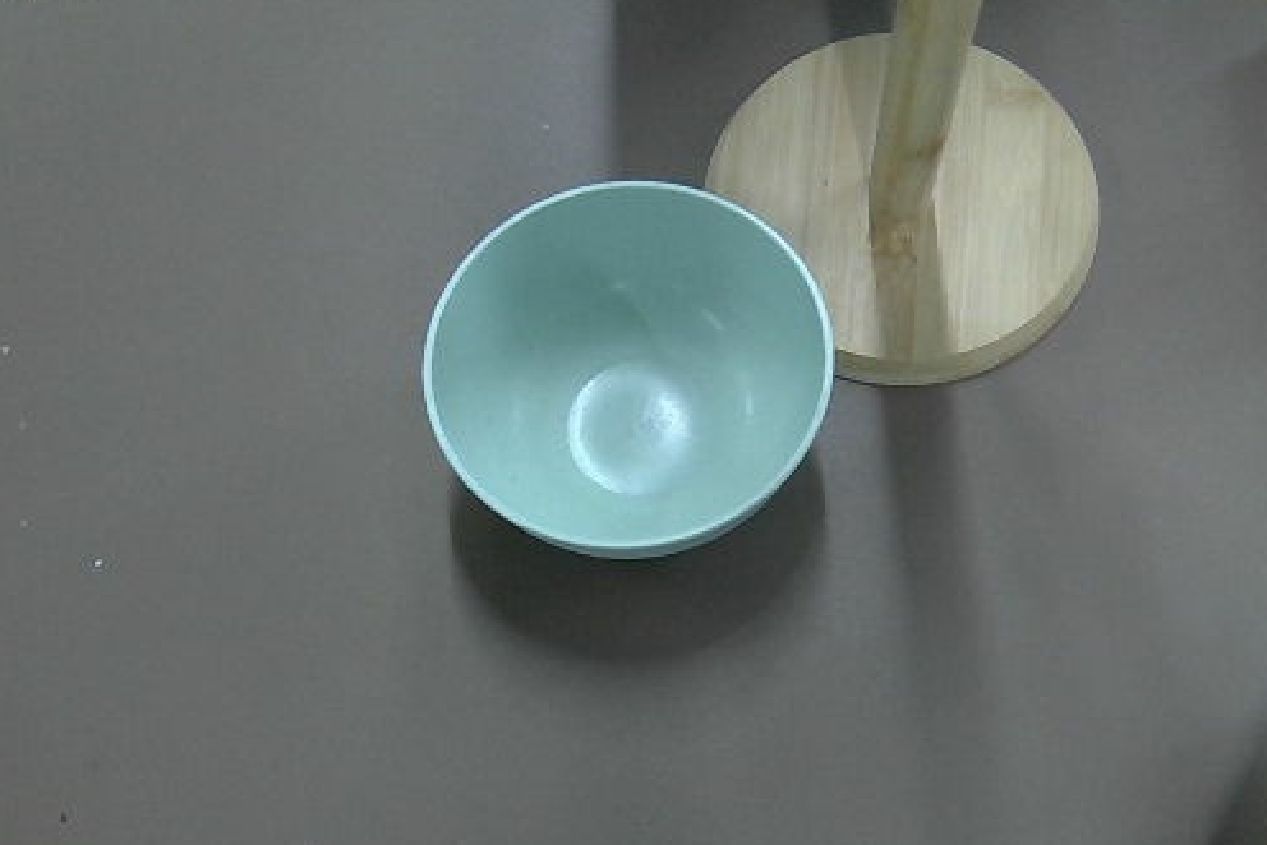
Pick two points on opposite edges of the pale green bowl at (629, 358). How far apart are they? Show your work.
Real span ≈ 13.3 cm
Opposite edges: (489, 506), (767, 228)
Span in pixels = √((767 − 489)² + (506 − 228)²) = 393 px
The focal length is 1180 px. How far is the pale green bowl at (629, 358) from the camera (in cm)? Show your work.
Distance from the camera = focal length × real span ÷ span in pixels = 1180 × 13.3 ÷ 393 = 39.9 cm
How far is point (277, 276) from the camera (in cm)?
46.4
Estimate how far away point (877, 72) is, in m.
0.46
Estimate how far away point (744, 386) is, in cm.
42.0
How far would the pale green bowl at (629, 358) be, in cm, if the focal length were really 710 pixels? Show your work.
Distance from the camera = focal length × real span ÷ span in pixels = 710 × 13.3 ÷ 393 = 24.0 cm
